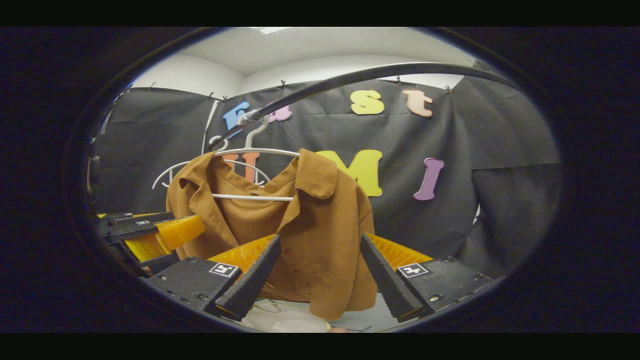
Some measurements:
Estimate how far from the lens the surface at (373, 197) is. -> 765 mm
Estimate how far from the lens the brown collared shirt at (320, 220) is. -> 248 mm
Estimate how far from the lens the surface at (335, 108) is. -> 735 mm
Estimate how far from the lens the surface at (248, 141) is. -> 220 mm
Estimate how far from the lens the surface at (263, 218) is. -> 237 mm
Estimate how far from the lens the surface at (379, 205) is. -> 756 mm
